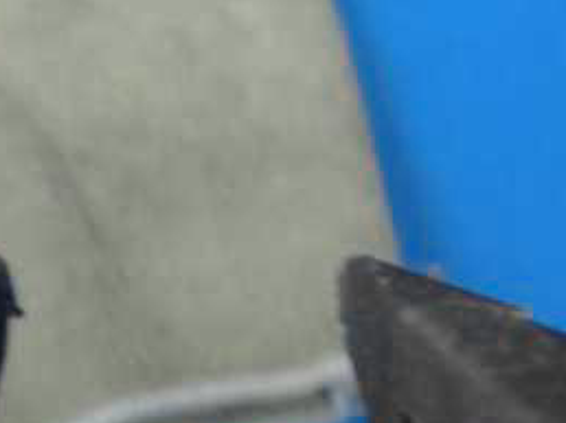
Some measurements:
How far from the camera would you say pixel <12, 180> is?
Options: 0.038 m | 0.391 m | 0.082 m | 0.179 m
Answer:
0.391 m
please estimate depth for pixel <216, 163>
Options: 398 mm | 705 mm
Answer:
398 mm
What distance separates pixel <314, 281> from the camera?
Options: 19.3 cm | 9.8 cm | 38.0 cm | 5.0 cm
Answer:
38.0 cm
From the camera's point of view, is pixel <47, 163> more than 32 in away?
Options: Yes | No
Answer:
No
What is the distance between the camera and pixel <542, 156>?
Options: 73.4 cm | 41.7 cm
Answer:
41.7 cm
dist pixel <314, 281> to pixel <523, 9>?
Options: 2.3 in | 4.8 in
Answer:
4.8 in
